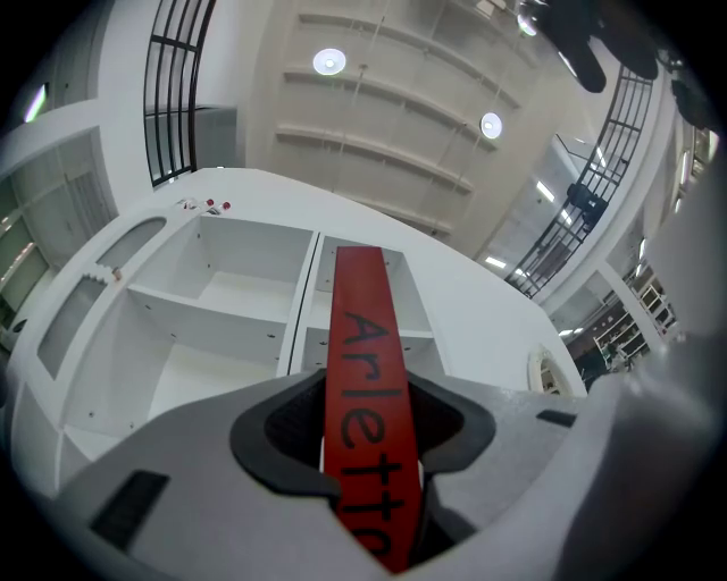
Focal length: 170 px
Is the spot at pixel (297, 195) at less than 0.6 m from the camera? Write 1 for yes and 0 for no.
0
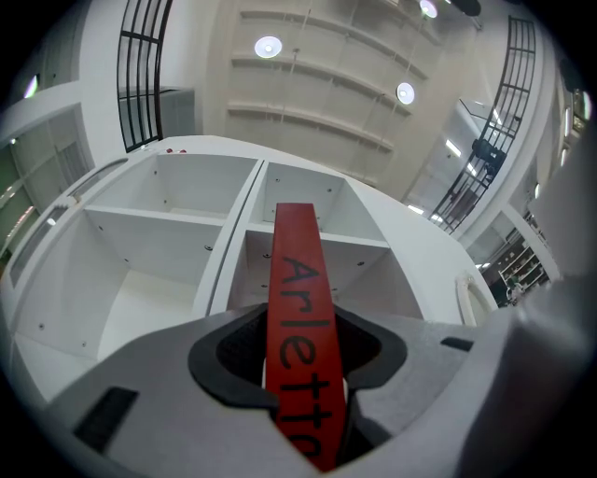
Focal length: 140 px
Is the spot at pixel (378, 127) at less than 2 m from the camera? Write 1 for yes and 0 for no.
0
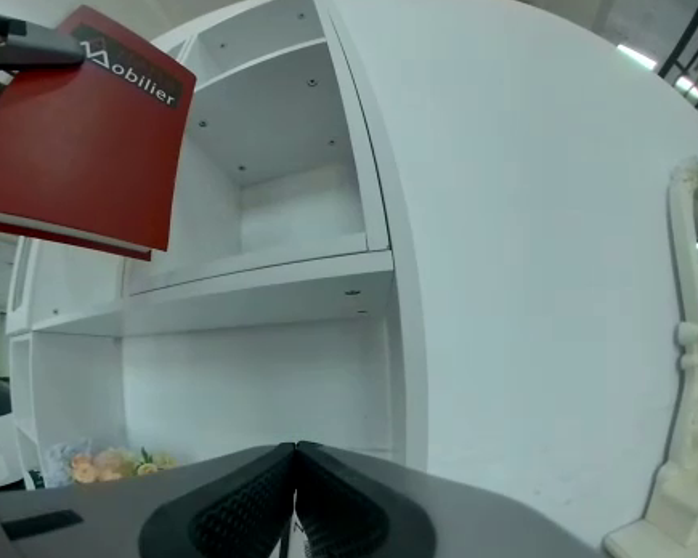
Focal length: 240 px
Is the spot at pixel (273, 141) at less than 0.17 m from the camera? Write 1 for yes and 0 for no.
0
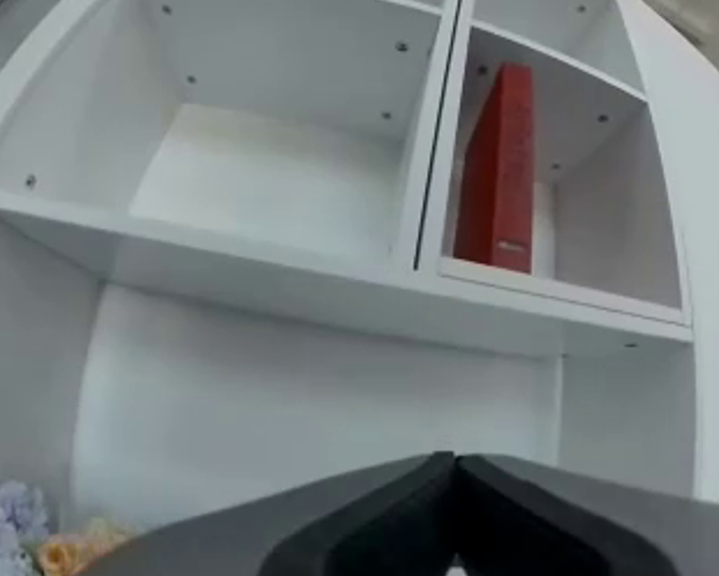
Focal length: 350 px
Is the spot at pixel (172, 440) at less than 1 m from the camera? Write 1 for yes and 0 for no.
1
